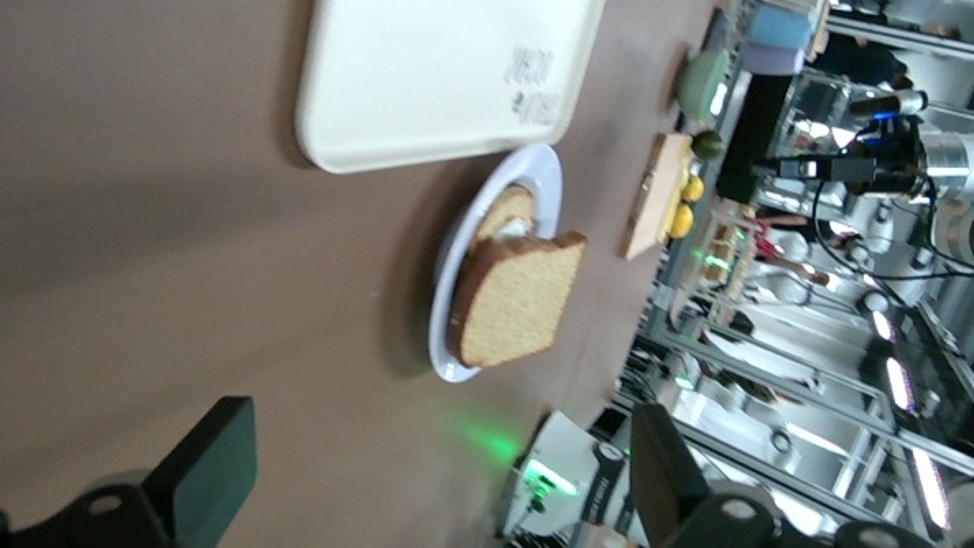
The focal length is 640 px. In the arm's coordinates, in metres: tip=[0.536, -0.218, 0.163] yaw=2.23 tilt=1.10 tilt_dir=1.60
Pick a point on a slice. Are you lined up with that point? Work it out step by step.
Slice: at (517, 283)
Where the gripper would land if it went straight down: (71, 224)
Offset right in the picture ≈ 0.250 m
Offset up in the picture ≈ -0.216 m
Picture right, in the arm's axes = (cos(yaw), sin(yaw)) = (cos(2.23), sin(2.23)) = (-0.612, 0.790)
Picture up, in the arm's axes = (-sin(yaw), cos(yaw)) = (-0.790, -0.612)
Move = offset right × picture right + offset up × picture up = 0.250 × (-0.612, 0.790) + (-0.216) × (-0.790, -0.612) = (0.018, 0.330) m
New position = tip + move = (0.536, -0.218) + (0.018, 0.330) = (0.554, 0.112) m
Length of the move = √(0.018² + 0.330²) = 0.330 m
Lined up (within 0.02 m)? 0.330 ≥ 0.02, so no
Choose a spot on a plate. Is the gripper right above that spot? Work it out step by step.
Plate: at (532, 168)
Where the gripper would land if it went straight down: (71, 224)
Offset right in the picture ≈ 0.336 m
Offset up in the picture ≈ -0.167 m, ignoring height (the point only appears above the landing spot because of the viewpoint)
Picture right, in the arm's axes = (cos(yaw), sin(yaw)) = (cos(2.23), sin(2.23)) = (-0.612, 0.790)
Picture up, in the arm's axes = (-sin(yaw), cos(yaw)) = (-0.790, -0.612)
Move = offset right × picture right + offset up × picture up = 0.336 × (-0.612, 0.790) + (-0.167) × (-0.790, -0.612) = (-0.074, 0.368) m
New position = tip + move = (0.536, -0.218) + (-0.074, 0.368) = (0.462, 0.150) m
Length of the move = √((-0.074)² + 0.368²) = 0.375 m
Lined up (within 0.02 m)? 0.375 ≥ 0.02, so no
